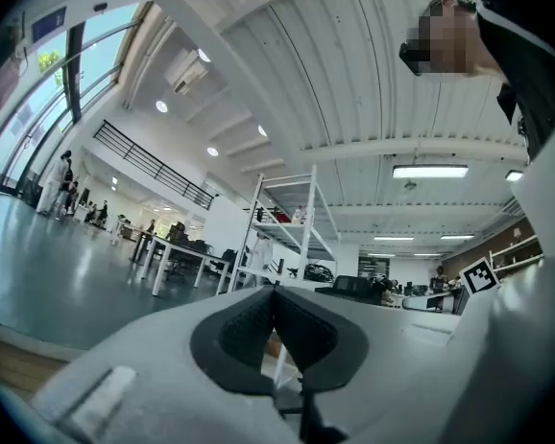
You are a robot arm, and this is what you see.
(1) Is it more than 15 feet from the camera to the surface at (x=357, y=171)? Write 1 for yes and 0 for no.
Solution: 0
(2) Work out how far the surface at (x=356, y=128) is from the camera's viewpoint. Round it. Say it as you would aloud.
Solution: five feet
(3) Say whether the surface at (x=146, y=151) sits closer to the lens than the surface at (x=201, y=112) does. Write 1 for yes and 0 for no.
Solution: 1
(4) How far is the surface at (x=315, y=98) from where the picture was taken? Round it. Say it as you would aloud.
Solution: five feet
